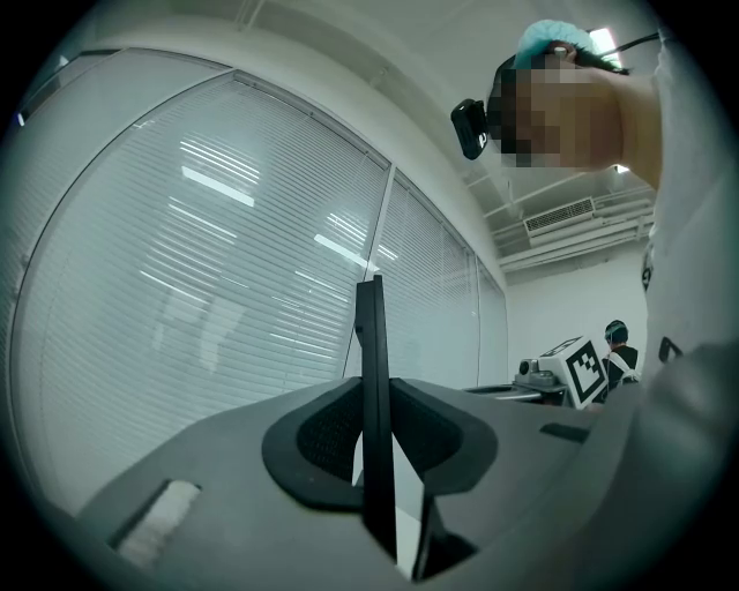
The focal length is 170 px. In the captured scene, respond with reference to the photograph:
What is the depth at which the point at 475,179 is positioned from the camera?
1.704 meters

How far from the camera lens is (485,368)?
3.804 ft

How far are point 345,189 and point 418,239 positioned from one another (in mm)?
458

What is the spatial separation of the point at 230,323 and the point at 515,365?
2479mm

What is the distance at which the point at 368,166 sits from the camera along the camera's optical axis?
31.26 inches

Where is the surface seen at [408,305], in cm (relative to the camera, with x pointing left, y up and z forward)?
(-16.5, -4.2, 74.3)

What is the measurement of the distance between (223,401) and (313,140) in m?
1.002

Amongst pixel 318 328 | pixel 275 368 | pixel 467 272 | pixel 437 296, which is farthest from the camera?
pixel 467 272

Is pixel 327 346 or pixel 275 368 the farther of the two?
pixel 327 346

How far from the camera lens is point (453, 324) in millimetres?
949

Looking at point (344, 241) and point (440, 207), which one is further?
point (440, 207)

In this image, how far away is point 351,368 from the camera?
1.640 ft

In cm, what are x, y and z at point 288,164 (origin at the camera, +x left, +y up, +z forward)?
(30.1, 48.4, 51.7)

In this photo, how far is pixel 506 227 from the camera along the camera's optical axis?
1.927m

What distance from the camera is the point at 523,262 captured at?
1710 mm

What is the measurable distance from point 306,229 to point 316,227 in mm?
38

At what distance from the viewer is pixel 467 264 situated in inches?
49.68
